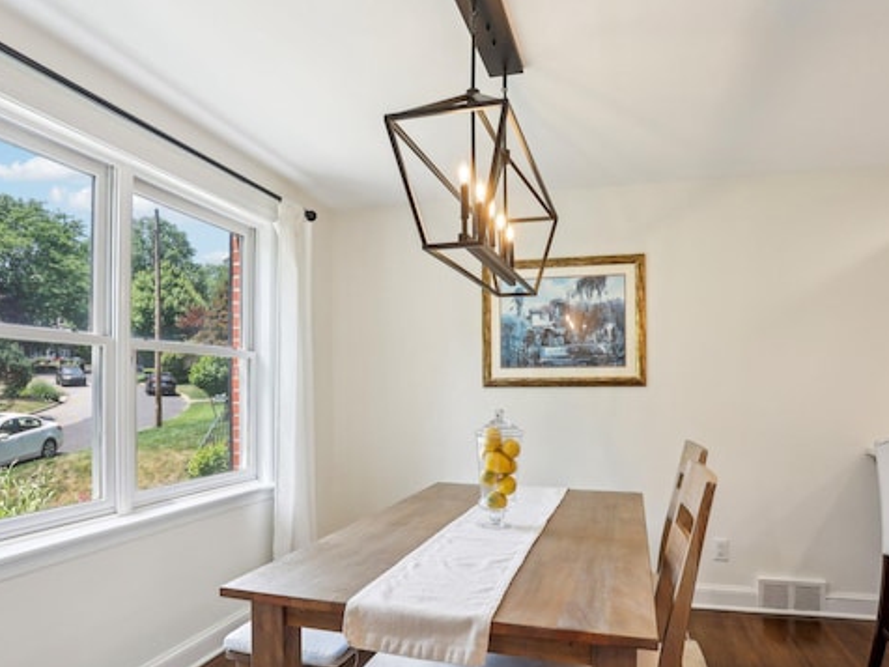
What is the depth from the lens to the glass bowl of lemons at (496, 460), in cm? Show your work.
Edges: (499, 410), (499, 525)
Actual size parallel to the image plane ≈ 38.5 cm
Size in pixels = 525 − 410 = 115 px
Focal length ≈ 560 px
Distance = focal length × actual size / size in pixels = 560 × 38.5 / 115 = 187.5 cm
